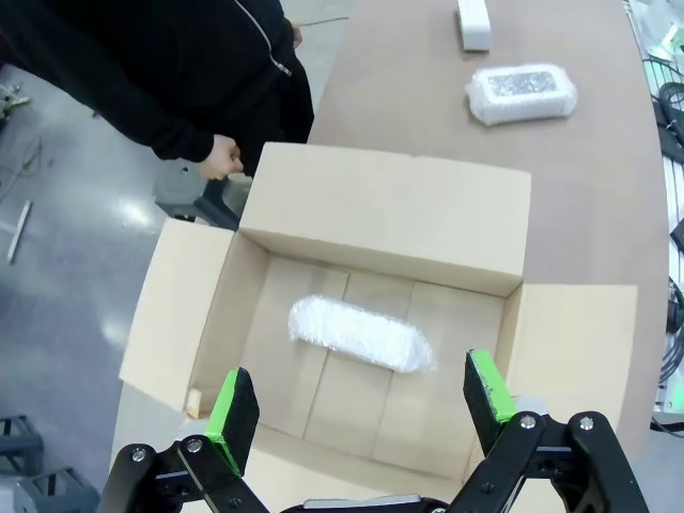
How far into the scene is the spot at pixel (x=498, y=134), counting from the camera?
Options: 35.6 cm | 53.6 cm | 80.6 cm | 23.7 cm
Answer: 53.6 cm
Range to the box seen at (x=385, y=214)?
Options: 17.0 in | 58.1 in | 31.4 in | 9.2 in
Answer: 17.0 in
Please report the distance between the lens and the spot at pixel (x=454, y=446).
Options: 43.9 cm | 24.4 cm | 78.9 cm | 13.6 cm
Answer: 43.9 cm
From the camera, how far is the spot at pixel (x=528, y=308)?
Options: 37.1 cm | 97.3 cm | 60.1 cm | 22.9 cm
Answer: 37.1 cm
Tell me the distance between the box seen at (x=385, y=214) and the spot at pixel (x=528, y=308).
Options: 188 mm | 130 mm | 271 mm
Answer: 188 mm
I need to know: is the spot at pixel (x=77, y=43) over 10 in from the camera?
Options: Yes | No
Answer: Yes
